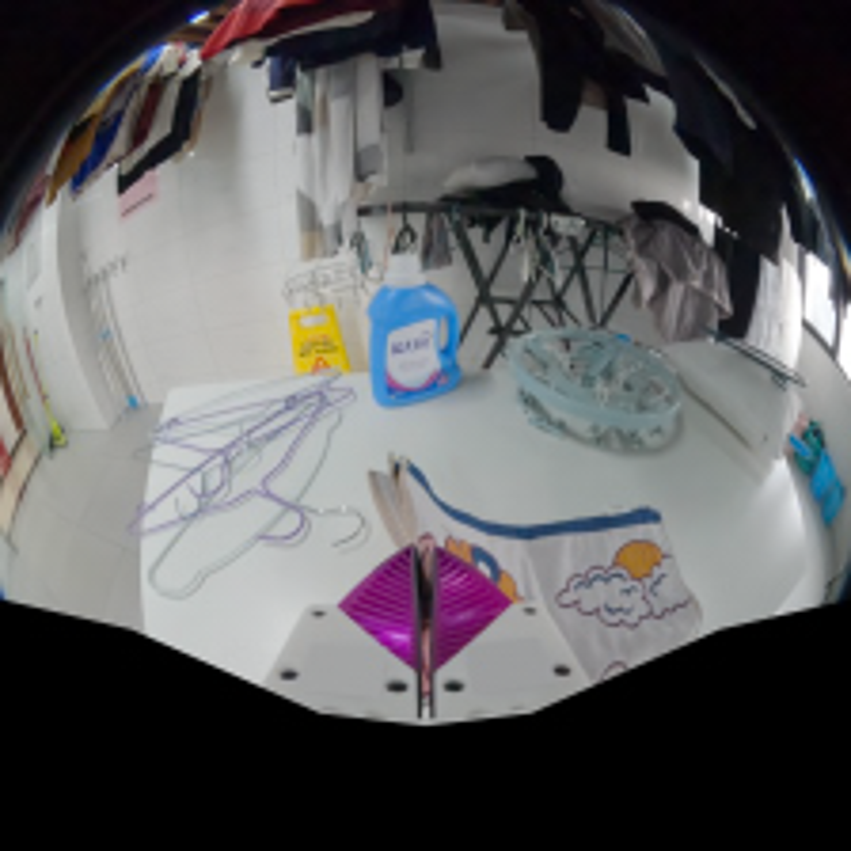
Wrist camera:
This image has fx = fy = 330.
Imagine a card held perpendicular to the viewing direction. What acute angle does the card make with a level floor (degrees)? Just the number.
53
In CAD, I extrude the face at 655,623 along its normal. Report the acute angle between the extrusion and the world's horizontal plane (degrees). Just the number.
88
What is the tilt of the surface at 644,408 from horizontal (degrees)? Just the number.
17
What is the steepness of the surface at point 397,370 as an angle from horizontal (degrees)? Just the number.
86
